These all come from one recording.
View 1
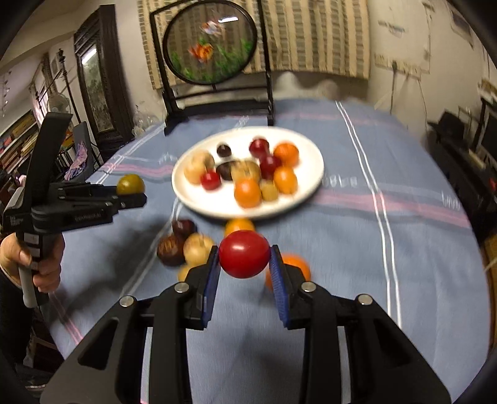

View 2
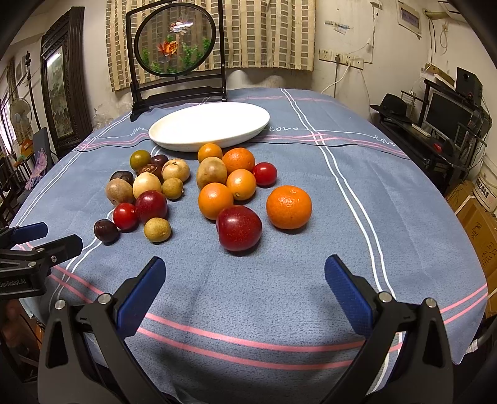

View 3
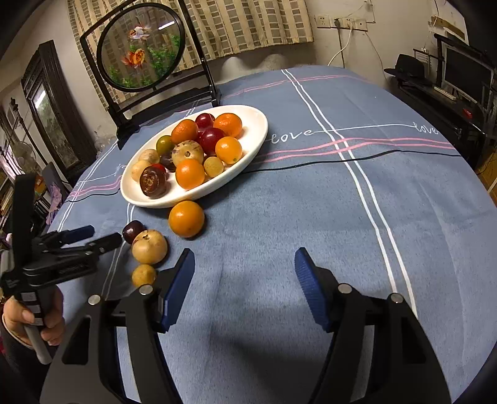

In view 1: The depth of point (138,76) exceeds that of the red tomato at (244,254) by 40.9 inches.
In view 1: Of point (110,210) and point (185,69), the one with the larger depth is point (185,69).
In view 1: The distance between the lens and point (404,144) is 13.4 inches.
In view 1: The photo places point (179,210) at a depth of 11.2 inches.
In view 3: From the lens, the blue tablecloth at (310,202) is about 7.2 inches away.
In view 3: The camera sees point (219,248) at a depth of 7.0 inches.
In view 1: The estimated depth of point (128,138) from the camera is 53.8 inches.
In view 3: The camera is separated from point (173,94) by 41.3 inches.
